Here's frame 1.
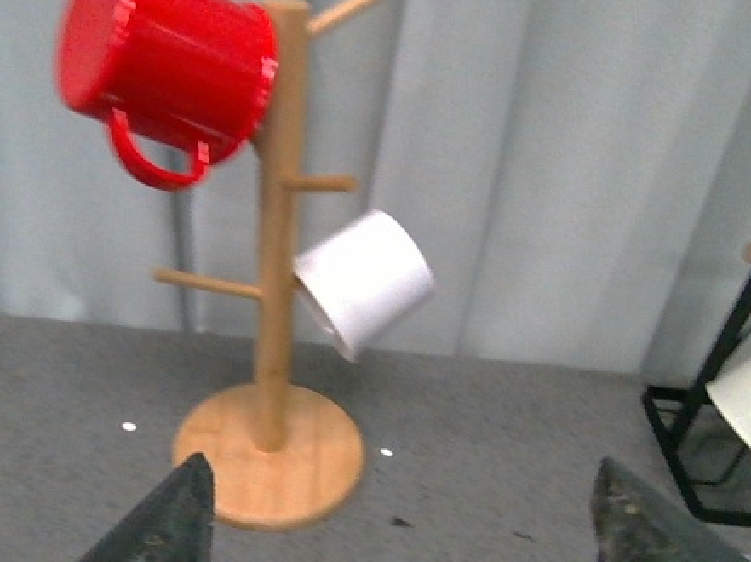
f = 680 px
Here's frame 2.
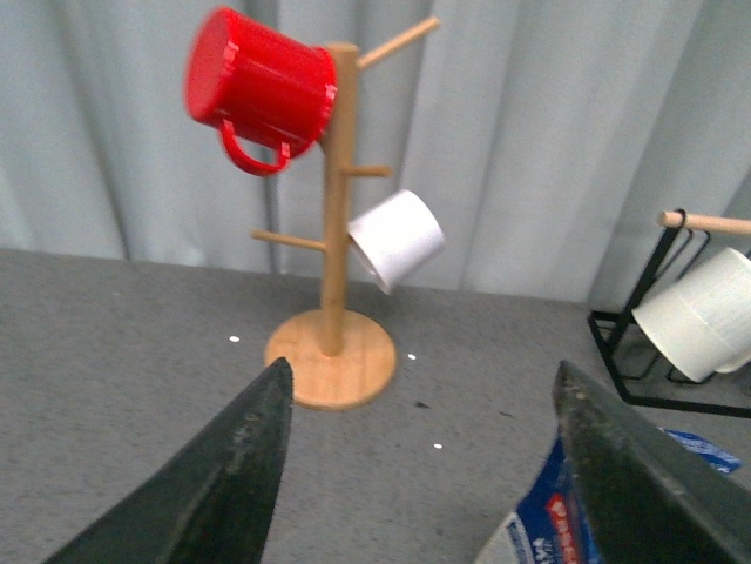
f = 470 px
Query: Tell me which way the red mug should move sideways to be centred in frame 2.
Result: right
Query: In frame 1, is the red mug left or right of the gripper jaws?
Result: left
